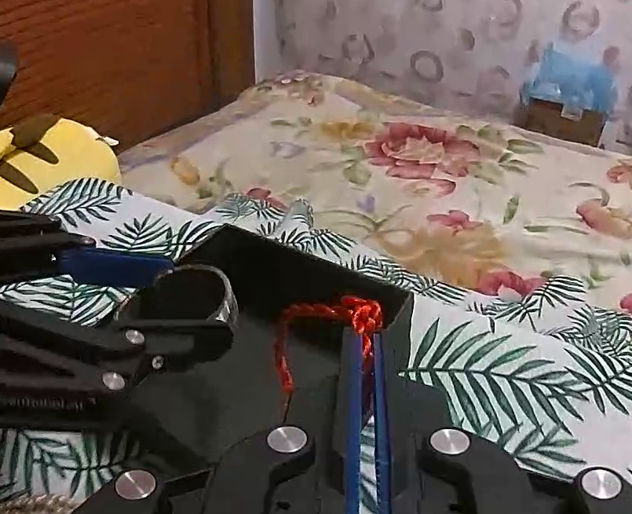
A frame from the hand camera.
depth of the point at (453, 167)
Answer in centimeters.
I'd estimate 106.7 centimeters.
Say the depth of the point at (361, 185). Answer in centimeters.
It's about 100.3 centimeters away.
Please tell me the depth of the point at (206, 307) as seen from the camera. Answer in centimeters.
Close to 23.0 centimeters.
How far away from the viewer does the point at (605, 29) sit, in centimeters?
Estimated at 149.2 centimeters.
